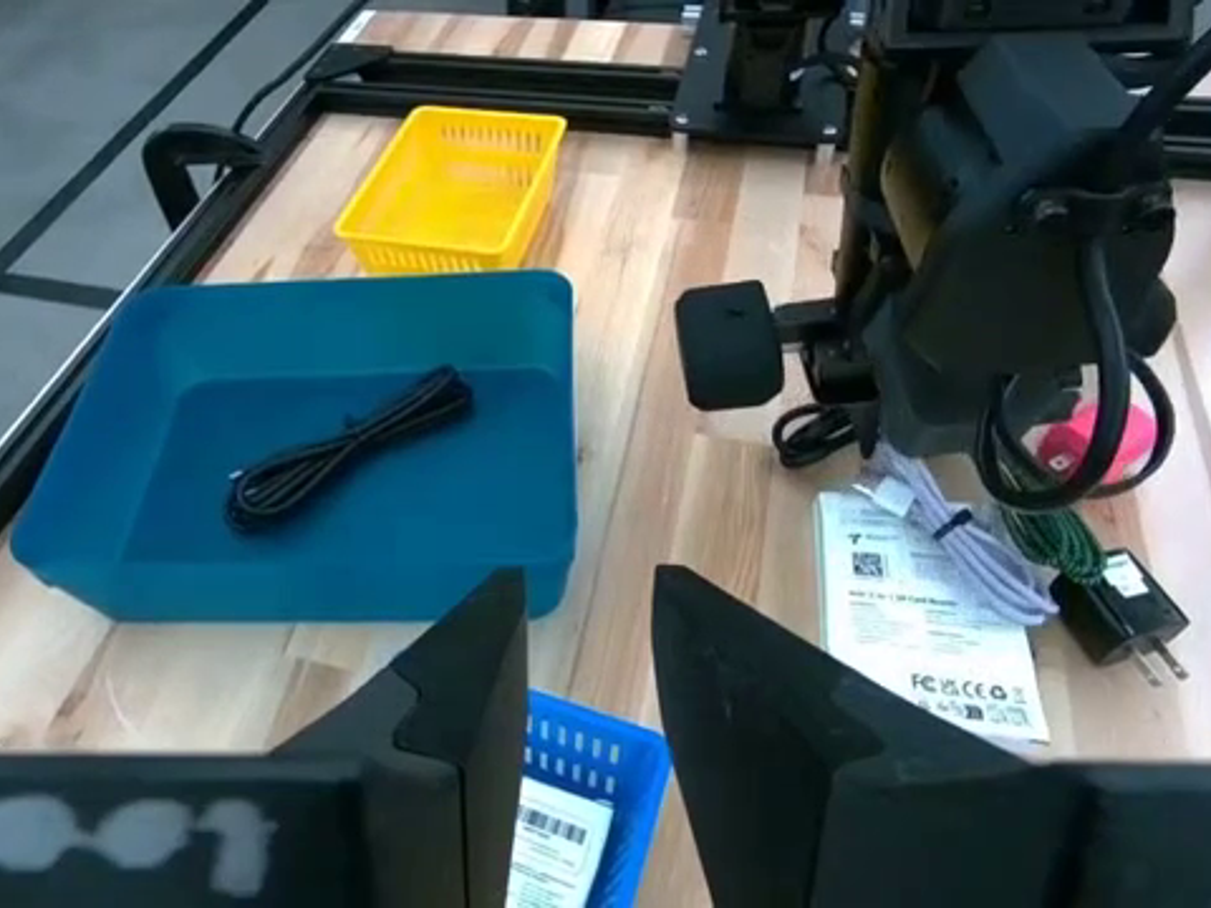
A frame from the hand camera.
If you use the yellow basket at (442, 215) as a reference, is the blue basket at (240, 366) on the left or the right in the photo?
Left
With the blue basket at (240, 366) as the fixed target, is the yellow basket at (442, 215) moved down or up in the image?
Down
With the gripper camera view in mind, would the blue basket at (240, 366) be narrower than 400 mm? Write 1 for yes and 0 for no.
1
